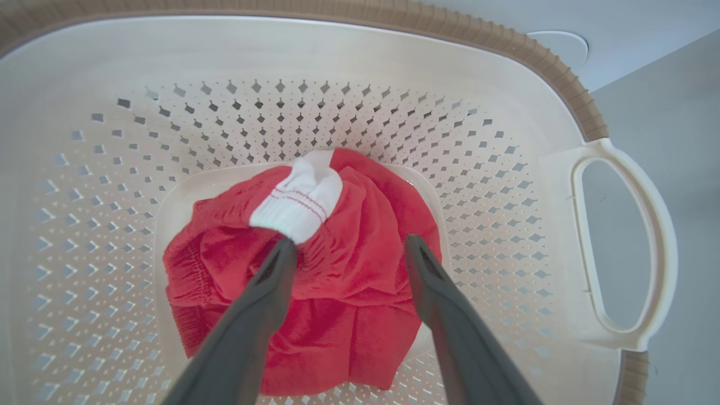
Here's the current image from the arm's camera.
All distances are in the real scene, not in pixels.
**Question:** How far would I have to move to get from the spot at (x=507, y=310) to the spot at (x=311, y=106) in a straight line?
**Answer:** Around 0.206 m.

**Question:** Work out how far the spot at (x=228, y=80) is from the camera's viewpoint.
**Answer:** Around 0.132 m.

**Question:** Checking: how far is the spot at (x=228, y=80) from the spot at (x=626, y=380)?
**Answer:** Around 0.263 m.

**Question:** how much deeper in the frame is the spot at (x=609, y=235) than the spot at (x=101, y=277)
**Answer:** Around 0.222 m.

